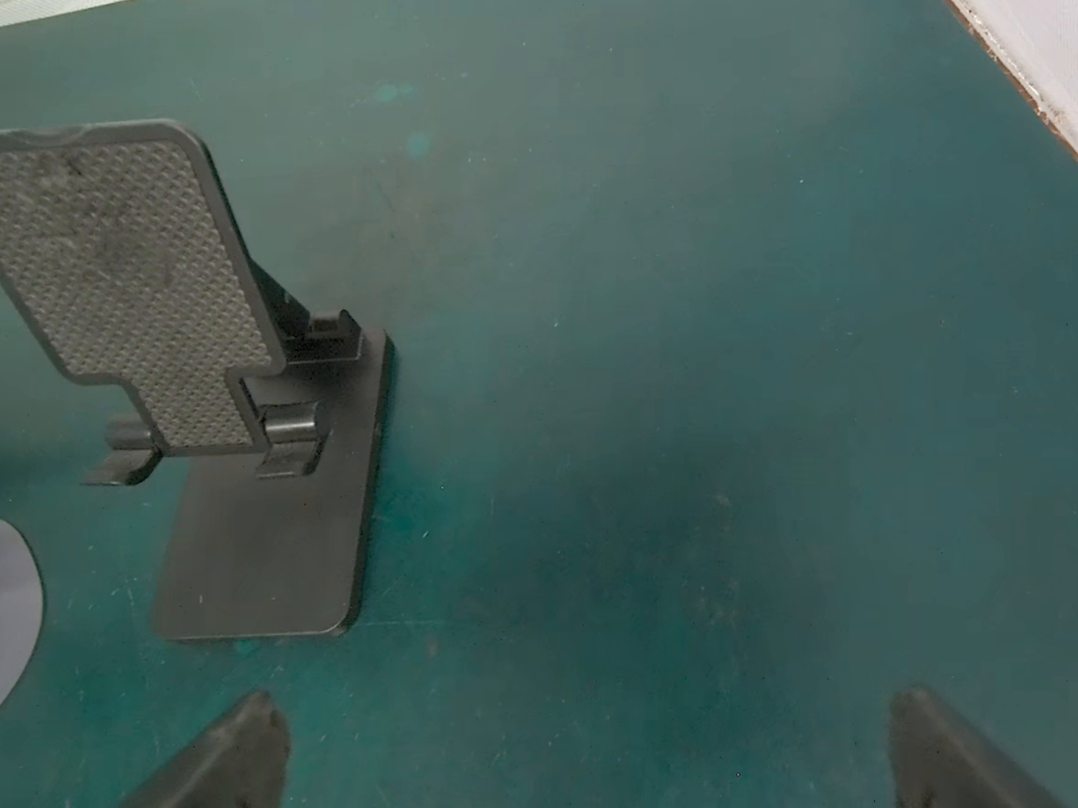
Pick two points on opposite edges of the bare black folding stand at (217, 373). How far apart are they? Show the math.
Physical size ≈ 15.4 cm
Edges: (96, 125), (342, 629)
Size in the image = √((342 - 96)² + (629 - 125)²) = 561 px
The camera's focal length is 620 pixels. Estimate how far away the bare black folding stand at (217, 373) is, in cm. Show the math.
Distance from the camera = focal length · physical size / size in the image = 620 · 15.4 / 561 = 17.0 cm
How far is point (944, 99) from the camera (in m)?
0.31
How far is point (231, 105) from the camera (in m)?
0.34
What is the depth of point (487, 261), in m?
0.28
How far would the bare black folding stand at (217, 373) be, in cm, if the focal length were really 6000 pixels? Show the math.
Distance from the camera = focal length · physical size / size in the image = 6000 · 15.4 / 561 = 164.7 cm
